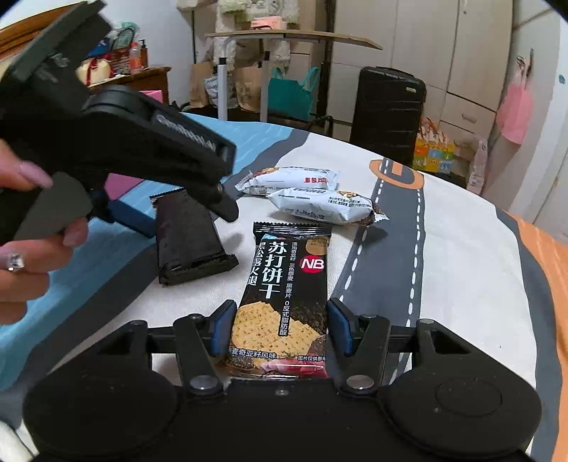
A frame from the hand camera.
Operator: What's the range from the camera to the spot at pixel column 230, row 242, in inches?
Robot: roughly 8.0 in
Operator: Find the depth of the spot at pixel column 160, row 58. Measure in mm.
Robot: roughly 1151 mm
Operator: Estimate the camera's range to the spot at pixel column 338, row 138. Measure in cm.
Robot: roughly 145.6 cm
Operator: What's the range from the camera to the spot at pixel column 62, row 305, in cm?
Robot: roughly 14.9 cm
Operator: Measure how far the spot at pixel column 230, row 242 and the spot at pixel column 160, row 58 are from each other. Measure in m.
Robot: roughly 1.602 m
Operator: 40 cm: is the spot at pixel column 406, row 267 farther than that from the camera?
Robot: no
